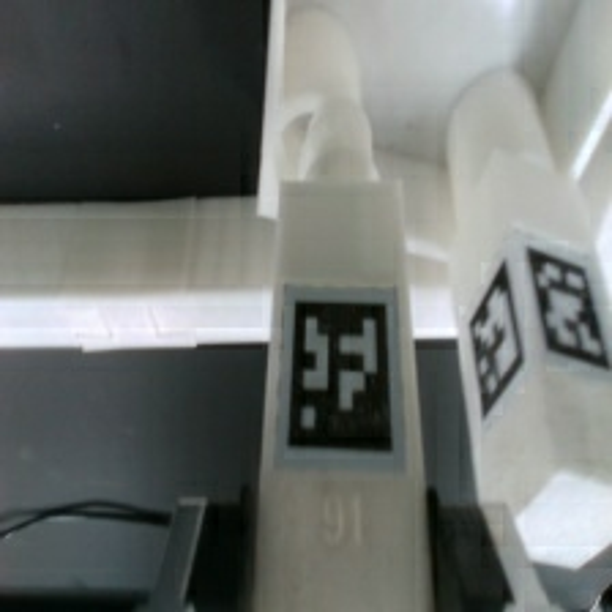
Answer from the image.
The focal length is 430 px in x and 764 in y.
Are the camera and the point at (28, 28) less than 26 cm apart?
yes
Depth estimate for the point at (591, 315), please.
11.9 cm
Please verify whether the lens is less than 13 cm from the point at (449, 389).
no
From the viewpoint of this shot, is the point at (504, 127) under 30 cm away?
yes
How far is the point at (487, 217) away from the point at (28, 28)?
16.2 cm
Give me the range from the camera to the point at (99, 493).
33.4 cm
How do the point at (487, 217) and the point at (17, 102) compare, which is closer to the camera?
the point at (487, 217)
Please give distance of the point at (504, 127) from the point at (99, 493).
31.8 cm
